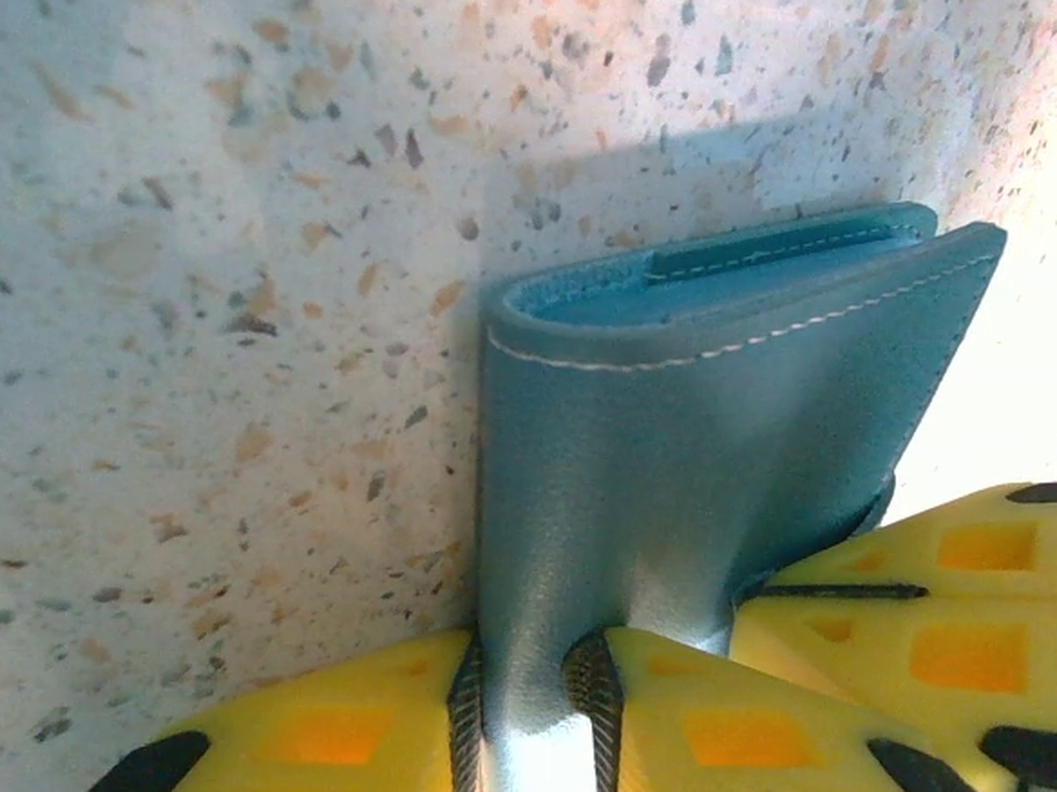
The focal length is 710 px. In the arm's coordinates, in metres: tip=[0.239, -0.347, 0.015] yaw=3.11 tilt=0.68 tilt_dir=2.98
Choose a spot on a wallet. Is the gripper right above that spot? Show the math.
Wallet: pixel (703, 407)
Going straight down, the gripper lands at: (534, 660)
Gap right in the picture: about 0.012 m
Gap up in the picture: about 0.040 m
Picture right, in the arm's axes = (cos(yaw), sin(yaw)) = (cos(3.11), sin(3.11)) = (-1.000, 0.032)
Picture up, in the arm's axes = (-sin(yaw), cos(yaw)) = (-0.032, -1.000)
Move = gap right * picture right + gap up * picture up = 0.012 * (-1.000, 0.032) + 0.040 * (-0.032, -1.000) = (-0.013, -0.040) m
Goal = tip + move = (0.239, -0.347) + (-0.013, -0.040) = (0.226, -0.387) m
Length of the move = sqrt((-0.013)^2 + (-0.040)^2) = 0.042 m
Lined up (within 0.02 m)? 0.042 >= 0.02, so no
